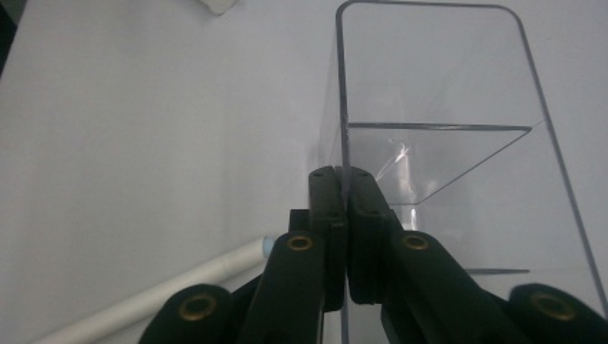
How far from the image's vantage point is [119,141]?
0.196 m

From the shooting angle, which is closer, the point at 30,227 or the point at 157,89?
the point at 30,227

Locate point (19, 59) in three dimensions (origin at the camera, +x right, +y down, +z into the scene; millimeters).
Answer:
(-190, -75, 207)

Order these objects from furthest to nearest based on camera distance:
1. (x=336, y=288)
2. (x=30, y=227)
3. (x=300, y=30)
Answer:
(x=300, y=30)
(x=30, y=227)
(x=336, y=288)

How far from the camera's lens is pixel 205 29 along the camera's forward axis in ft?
0.748

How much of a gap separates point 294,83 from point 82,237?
0.162 m

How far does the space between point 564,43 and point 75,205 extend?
37.9 cm

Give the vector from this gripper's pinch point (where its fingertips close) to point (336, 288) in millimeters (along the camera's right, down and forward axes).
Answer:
(-1, 22, -36)

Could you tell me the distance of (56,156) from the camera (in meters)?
0.189

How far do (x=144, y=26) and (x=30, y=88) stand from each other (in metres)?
0.083

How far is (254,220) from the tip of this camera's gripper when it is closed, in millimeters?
88

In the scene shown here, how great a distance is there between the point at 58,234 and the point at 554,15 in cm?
40.2

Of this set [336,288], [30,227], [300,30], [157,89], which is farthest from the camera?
[300,30]

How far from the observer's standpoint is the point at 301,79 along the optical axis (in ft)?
0.729

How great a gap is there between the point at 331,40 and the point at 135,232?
188mm

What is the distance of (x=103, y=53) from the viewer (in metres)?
0.214

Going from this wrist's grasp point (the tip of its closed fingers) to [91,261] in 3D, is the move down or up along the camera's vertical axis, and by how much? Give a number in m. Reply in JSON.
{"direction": "down", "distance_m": 0.044}

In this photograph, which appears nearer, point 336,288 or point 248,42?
point 336,288

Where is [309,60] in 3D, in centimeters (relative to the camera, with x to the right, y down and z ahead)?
(0.4, -8.1, 22.8)

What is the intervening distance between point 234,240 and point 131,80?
129mm

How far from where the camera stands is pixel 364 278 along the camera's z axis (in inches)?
3.02

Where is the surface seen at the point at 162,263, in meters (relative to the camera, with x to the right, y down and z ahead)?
(-0.080, 0.052, 0.176)

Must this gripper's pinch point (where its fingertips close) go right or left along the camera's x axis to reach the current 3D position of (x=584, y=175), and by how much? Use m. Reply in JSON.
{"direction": "right", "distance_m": 0.190}

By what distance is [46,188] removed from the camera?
0.183 m

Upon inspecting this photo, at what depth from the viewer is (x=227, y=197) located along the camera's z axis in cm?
19.1

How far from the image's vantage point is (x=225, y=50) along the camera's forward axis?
22.4 centimetres
